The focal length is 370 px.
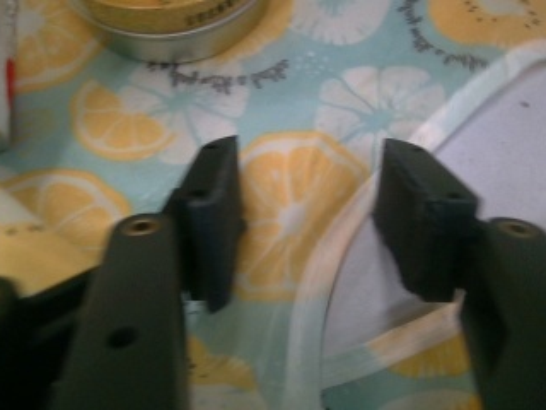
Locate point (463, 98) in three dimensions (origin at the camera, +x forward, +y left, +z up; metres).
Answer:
(0.118, -0.062, 0.035)

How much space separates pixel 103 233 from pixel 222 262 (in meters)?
0.044

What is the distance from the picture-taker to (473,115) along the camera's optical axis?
0.383 ft

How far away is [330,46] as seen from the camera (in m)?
0.122

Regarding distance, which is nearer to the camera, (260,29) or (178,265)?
(178,265)

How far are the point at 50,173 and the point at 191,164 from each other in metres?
0.051

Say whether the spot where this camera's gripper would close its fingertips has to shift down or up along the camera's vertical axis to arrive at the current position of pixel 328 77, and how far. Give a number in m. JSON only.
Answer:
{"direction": "up", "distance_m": 0.036}

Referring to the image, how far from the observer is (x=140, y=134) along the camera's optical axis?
113 millimetres

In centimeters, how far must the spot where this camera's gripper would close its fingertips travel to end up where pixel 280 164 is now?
1.0

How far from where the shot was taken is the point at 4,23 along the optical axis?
0.383 ft

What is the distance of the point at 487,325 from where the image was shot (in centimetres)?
6.6

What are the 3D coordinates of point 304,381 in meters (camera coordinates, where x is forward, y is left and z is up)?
(0.092, -0.008, -0.044)

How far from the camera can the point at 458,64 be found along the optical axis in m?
0.121

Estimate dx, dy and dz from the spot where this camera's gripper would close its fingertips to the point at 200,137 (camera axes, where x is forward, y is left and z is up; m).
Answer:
(0.006, 0.030, 0.016)

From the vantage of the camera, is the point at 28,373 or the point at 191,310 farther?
the point at 191,310

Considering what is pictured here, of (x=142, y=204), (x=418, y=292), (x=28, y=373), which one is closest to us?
(x=28, y=373)

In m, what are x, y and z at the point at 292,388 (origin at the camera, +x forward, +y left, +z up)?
(0.092, -0.005, -0.046)

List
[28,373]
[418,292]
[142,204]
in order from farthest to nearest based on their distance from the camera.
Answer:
[142,204] → [418,292] → [28,373]

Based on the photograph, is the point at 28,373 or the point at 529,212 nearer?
the point at 28,373

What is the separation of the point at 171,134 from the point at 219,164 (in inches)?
1.39

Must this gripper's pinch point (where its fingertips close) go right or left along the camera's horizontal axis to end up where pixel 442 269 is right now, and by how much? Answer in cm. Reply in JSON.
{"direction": "right", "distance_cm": 2.8}

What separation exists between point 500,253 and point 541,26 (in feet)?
0.344

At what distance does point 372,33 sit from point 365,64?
0.013m

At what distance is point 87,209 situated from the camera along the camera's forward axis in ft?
0.345

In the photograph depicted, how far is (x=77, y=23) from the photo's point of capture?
125 millimetres

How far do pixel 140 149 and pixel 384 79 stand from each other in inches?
3.14

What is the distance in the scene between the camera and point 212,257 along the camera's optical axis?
7.7 centimetres
